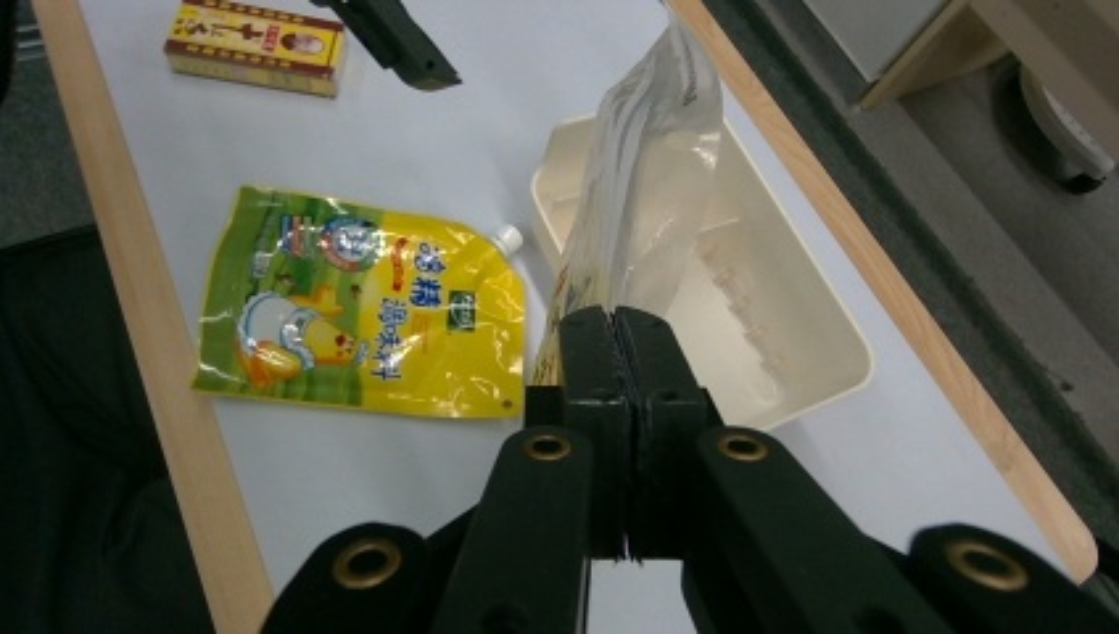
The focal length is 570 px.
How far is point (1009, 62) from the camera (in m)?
1.69
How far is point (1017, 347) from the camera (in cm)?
127.6
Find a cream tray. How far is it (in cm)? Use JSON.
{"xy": [777, 347], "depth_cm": 42.2}
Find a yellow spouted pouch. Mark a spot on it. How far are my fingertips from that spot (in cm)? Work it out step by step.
Where the fingertips would meet: pixel (602, 360), depth: about 11.2 cm
Yellow spouted pouch: pixel (360, 318), depth: about 37.8 cm
Ahead = object depth - fingertip depth = 37.8 - 11.2 = 26.6 cm
Right of the fingertips: about -13.9 cm
Down from the fingertips: about -0.8 cm
Straight-line distance = sqrt(ahead^2 + right^2 + down^2) = sqrt(26.6^2 + (-13.9)^2 + (-0.8)^2) = 30.0 cm
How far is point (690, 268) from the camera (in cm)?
45.4
